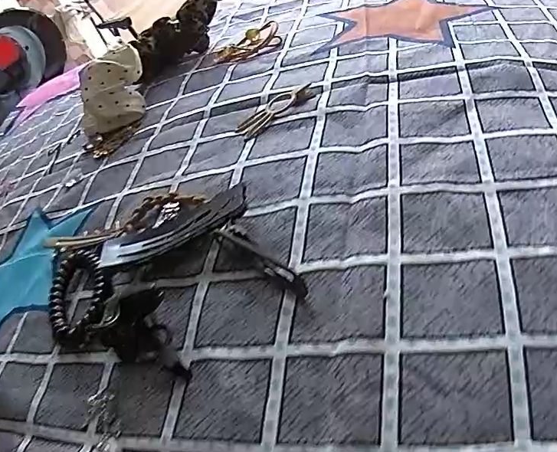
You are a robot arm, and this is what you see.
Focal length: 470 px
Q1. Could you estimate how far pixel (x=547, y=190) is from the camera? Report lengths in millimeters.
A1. Looks like 184 mm.

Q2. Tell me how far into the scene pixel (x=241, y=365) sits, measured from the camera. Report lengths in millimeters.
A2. Approximately 175 mm.

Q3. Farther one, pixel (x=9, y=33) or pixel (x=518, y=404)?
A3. The farther one is pixel (x=9, y=33).

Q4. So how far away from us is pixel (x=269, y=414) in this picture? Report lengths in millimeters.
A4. Roughly 157 mm.

